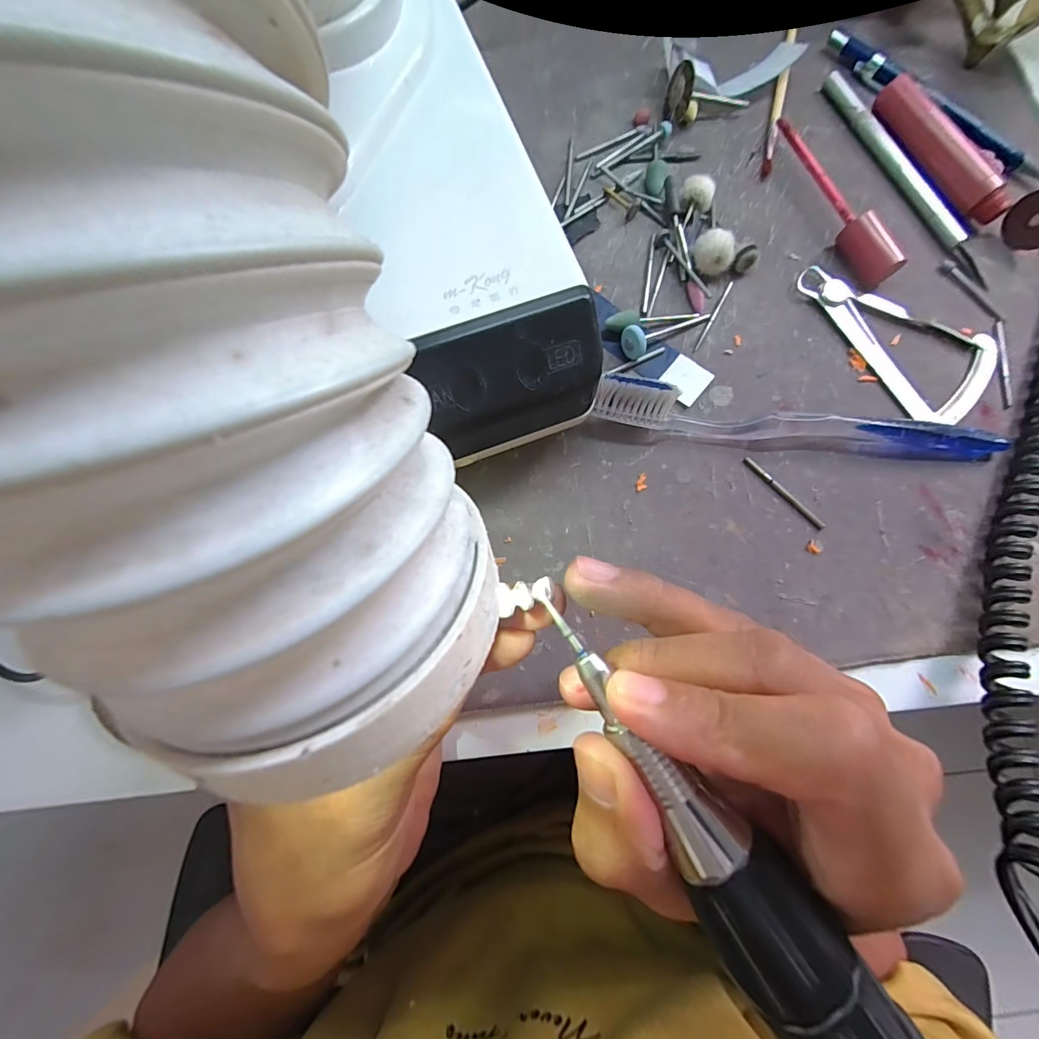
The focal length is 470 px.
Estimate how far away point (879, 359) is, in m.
0.22
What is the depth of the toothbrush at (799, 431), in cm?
20.2
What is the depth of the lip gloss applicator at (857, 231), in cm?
22.9
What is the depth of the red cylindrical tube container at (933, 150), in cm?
23.8
